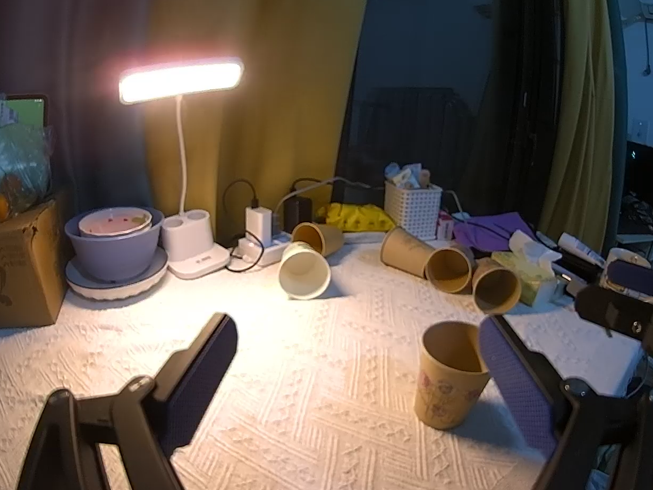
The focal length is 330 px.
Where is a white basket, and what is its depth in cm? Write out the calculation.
Location: (415, 209)
Endpoints: (385, 209), (438, 212)
Apparent span = √((438 − 385)² + (212 − 209)²) = 53 px
Real span ≈ 11.6 cm
Distance from the camera = focal length × real span ÷ apparent span = 330 × 11.6 ÷ 53 = 72.2 cm
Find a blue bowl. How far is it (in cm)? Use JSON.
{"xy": [113, 259], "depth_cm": 34.5}
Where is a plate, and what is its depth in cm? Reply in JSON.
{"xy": [90, 288], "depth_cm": 31.9}
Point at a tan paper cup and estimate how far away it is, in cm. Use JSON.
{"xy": [453, 377], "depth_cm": 21.8}
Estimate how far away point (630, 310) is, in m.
0.107
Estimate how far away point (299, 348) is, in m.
0.345
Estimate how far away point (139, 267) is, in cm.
38.8
